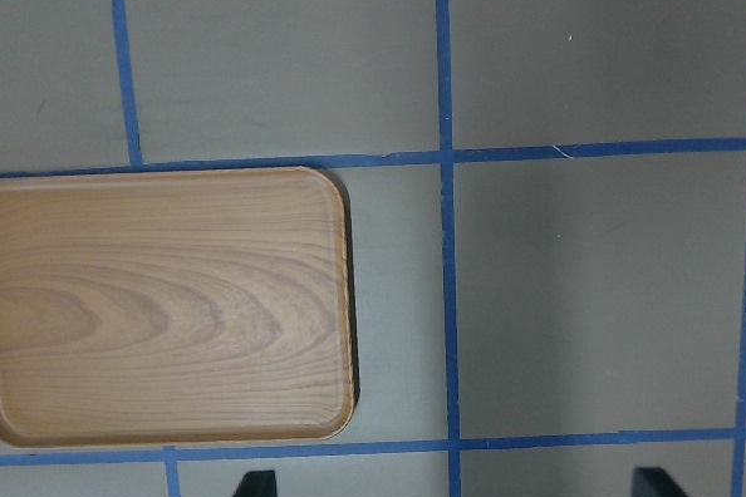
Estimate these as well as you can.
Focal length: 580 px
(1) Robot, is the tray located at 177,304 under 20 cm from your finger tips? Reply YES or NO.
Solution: NO
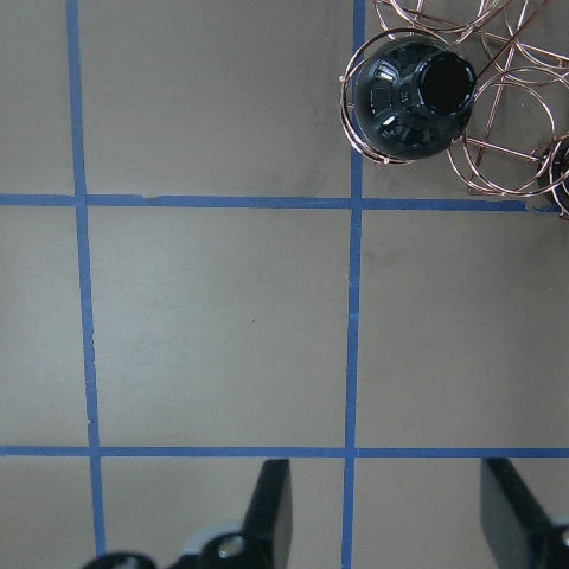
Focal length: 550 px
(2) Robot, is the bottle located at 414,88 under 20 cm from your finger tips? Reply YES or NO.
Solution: YES
